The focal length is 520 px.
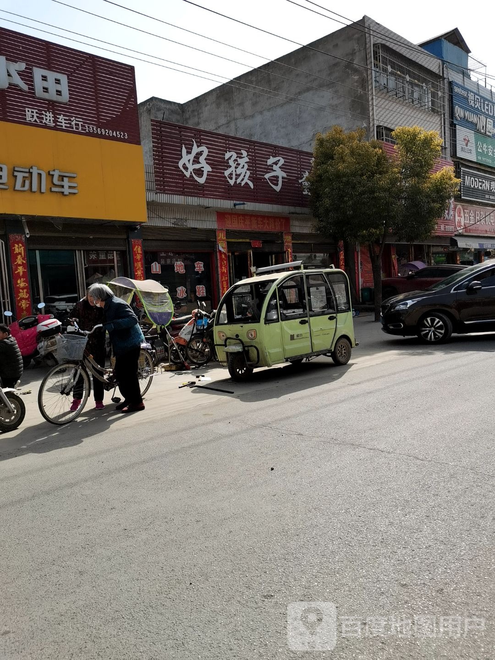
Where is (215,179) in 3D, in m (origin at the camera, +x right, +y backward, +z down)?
(-1.03, -16.98, -4.88)

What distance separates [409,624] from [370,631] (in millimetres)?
199

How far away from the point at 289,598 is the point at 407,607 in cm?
58

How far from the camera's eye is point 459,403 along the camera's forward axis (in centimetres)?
647

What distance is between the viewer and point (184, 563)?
3.10 meters

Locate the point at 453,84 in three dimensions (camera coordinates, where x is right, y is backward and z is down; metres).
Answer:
(11.86, -30.17, -14.19)

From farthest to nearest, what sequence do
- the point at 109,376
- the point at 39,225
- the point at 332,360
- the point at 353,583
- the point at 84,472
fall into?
1. the point at 39,225
2. the point at 332,360
3. the point at 109,376
4. the point at 84,472
5. the point at 353,583

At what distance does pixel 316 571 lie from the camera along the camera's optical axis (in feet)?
9.58

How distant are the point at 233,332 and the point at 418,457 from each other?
4.95m

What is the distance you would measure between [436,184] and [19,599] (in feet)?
58.7

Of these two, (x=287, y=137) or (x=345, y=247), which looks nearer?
(x=345, y=247)

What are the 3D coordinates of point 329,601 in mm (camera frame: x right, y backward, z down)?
(417, -2648, 1373)

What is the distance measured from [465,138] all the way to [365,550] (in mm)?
33668

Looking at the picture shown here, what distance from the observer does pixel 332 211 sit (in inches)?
717

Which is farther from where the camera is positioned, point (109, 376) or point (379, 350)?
point (379, 350)

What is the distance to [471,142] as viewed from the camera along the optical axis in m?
32.2

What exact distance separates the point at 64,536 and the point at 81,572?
53cm

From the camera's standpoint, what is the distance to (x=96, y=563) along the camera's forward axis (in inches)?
125

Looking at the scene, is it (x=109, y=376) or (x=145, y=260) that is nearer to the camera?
(x=109, y=376)

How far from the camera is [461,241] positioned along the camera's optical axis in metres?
30.9

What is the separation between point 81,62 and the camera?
1281 cm

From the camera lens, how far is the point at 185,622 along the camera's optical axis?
8.38 ft

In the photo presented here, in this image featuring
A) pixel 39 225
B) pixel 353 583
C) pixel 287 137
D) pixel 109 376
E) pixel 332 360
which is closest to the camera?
pixel 353 583
